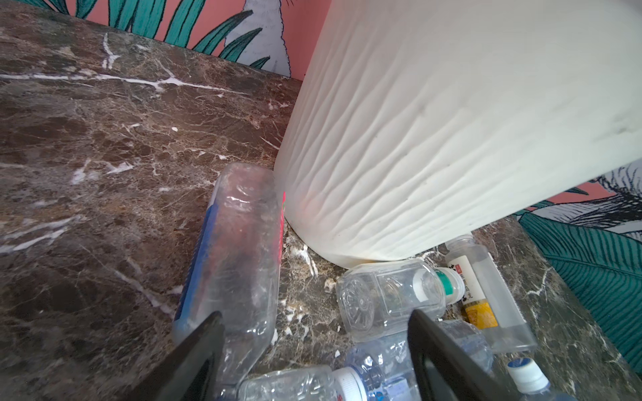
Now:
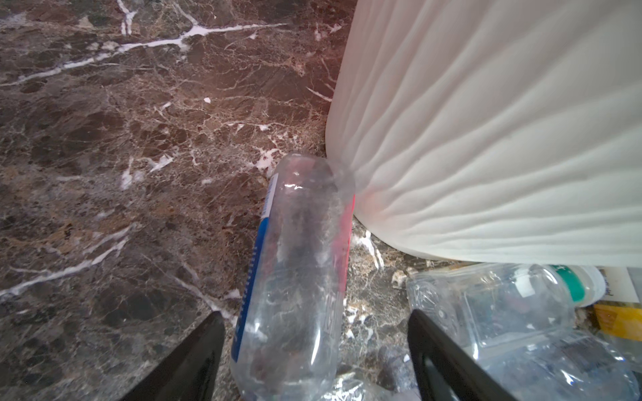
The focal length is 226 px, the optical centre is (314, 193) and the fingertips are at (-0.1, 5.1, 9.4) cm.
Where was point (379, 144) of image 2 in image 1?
[314, 159]
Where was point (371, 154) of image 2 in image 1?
[309, 168]
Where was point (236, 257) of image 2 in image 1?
[185, 256]
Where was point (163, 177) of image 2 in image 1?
[119, 179]
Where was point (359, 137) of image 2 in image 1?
[301, 159]
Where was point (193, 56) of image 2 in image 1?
[166, 96]
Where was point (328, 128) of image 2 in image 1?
[276, 165]
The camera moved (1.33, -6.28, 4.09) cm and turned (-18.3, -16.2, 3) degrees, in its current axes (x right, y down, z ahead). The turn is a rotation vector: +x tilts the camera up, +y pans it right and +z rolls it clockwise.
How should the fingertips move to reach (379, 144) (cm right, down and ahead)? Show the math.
In image 1: (314, 159)
Lens distortion: small
Without the rotation = (314, 159) rotated by (18.3, 16.2, -3) degrees = (380, 73)
Parallax in y = 73 - 144 = -71 px
Pixels from centre = 73 - 193 = -120 px
Depth = (focal length * move down - pixels from centre * move ahead) / parallax = (226 * (-6.28) - (-120) * 4.09) / (-71) = (-1419.28 - (-490.8)) / (-71) = -928.48 / (-71) = 13.1 cm
Right of the camera: about 3.8 cm
Down from the camera: about -2.6 cm
From the fingertips = (right, down, depth) - fingertips = (3.8, -2.6, 13.1) - (-0.1, 5.1, 9.4) = (3.9, -7.7, 3.7) cm
If I closed now, would that point be between the fingertips? no
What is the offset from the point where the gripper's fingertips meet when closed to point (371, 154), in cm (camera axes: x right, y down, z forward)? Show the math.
In image 1: (309, 168)
Lens distortion: small
Without the rotation = (309, 168) rotated by (18.3, 16.2, -3) degrees = (374, 85)
Parallax in y = 85 - 154 = -69 px
Pixels from centre = 85 - 193 = -108 px
Depth = (focal length * move down - pixels from centre * move ahead) / parallax = (226 * (-6.28) - (-108) * 4.09) / (-69) = (-1419.28 - (-441.72)) / (-69) = -977.56 / (-69) = 14.2 cm
Right of the camera: about 3.6 cm
Down from the camera: about -2.3 cm
From the fingertips = (right, down, depth) - fingertips = (3.6, -2.3, 14.2) - (-0.1, 5.1, 9.4) = (3.7, -7.4, 4.8) cm
If I closed now, would that point be between the fingertips? no
